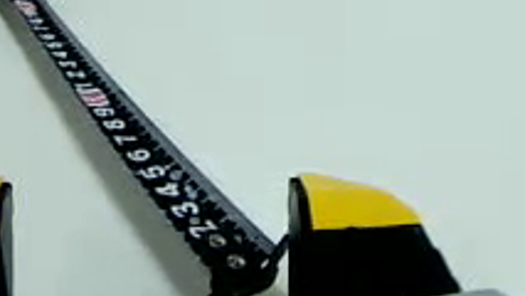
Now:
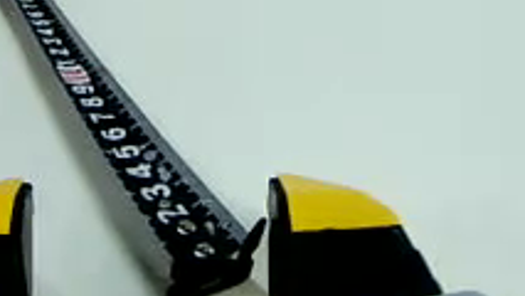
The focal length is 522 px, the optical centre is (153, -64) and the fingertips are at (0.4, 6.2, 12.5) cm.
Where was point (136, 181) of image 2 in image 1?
[166, 199]
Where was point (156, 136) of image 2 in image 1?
[180, 157]
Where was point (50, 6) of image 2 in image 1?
[61, 28]
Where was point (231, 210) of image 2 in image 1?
[256, 223]
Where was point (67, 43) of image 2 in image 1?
[83, 66]
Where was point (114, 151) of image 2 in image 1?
[142, 172]
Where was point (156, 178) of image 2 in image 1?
[184, 196]
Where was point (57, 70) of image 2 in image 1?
[76, 92]
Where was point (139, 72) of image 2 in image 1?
[151, 91]
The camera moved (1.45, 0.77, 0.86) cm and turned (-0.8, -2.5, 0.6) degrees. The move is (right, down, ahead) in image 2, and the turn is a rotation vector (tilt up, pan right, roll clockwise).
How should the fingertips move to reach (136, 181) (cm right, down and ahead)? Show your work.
Same point in image 1: (166, 199)
Lens distortion: significant, but it mostly cancels in the depth
Corrected for the turn = (166, 199) rotated by (0.8, 2.5, -0.6) degrees = (191, 190)
Shift in x = 191 - 136 = 55 px
Pixels from centre = 191 - 153 = 38 px
Depth = (focal length × move right - pixels from centre × move ahead) / shift = (522 × 1.45 - 38 × 0.86) / 55 = (756.9 - 32.68) / 55 = 724.22 / 55 = 13.2 cm
Right of the camera ≈ -0.5 cm
Down from the camera ≈ 6.7 cm
Offset = (right, down, depth) - fingertips = (-0.5, 6.7, 13.2) - (0.4, 6.2, 12.5) = (-0.9, 0.5, 0.7) cm
Between the fingers? maybe
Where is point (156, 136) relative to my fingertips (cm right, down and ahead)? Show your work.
Same point in image 1: (180, 157)
Lens distortion: significant, but it mostly cancels in the depth
Corrected for the turn = (180, 157) rotated by (0.8, 2.5, -0.6) degrees = (205, 149)
Shift in x = 205 - 156 = 49 px
Pixels from centre = 205 - 153 = 52 px
Depth = (focal length × move right - pixels from centre × move ahead) / shift = (522 × 1.45 - 52 × 0.86) / 49 = (756.9 - 44.72) / 49 = 712.18 / 49 = 14.5 cm
Right of the camera ≈ 0.1 cm
Down from the camera ≈ 5.9 cm
Offset = (right, down, depth) - fingertips = (0.1, 5.9, 14.5) - (0.4, 6.2, 12.5) = (-0.3, -0.3, 2.0) cm
Between the fingers? no
